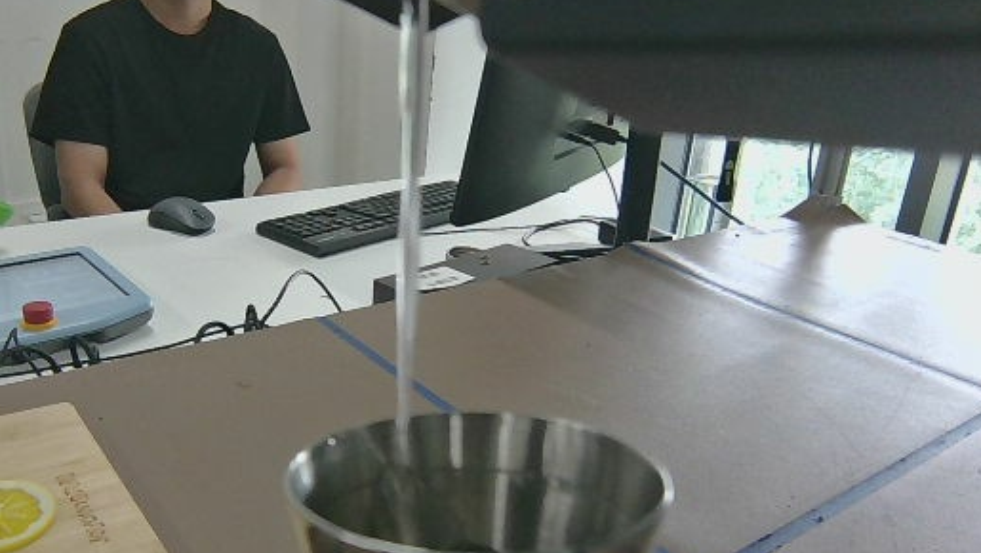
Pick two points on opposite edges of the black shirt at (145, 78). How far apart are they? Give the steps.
True span ≈ 40.2 cm
Endpoints: (74, 20), (245, 160)
Apparent span = √((245 - 74)² + (160 - 20)²) = 221 px
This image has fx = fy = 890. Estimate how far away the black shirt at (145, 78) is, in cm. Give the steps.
Distance = focal length · true span / apparent span = 890 · 40.2 / 221 = 161.9 cm
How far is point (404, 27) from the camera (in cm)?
12.2
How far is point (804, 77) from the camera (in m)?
0.079
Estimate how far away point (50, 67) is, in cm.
161.8
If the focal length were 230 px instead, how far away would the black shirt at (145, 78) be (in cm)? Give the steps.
Distance = focal length · true span / apparent span = 230 · 40.2 / 221 = 41.8 cm
